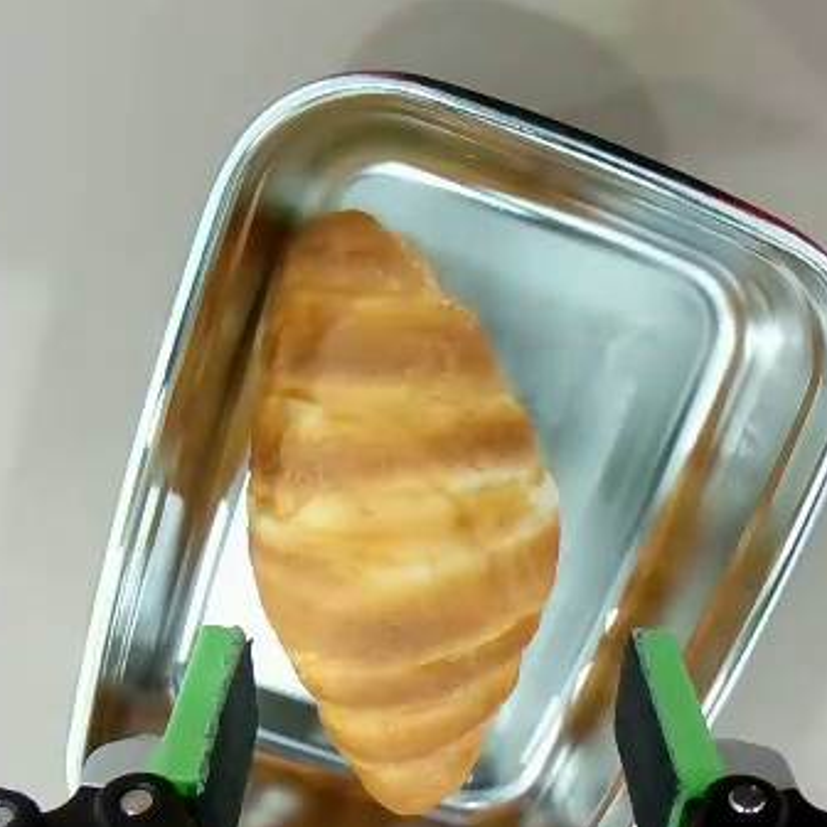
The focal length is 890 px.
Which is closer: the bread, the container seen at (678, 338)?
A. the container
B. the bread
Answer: B.
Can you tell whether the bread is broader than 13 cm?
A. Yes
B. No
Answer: B.
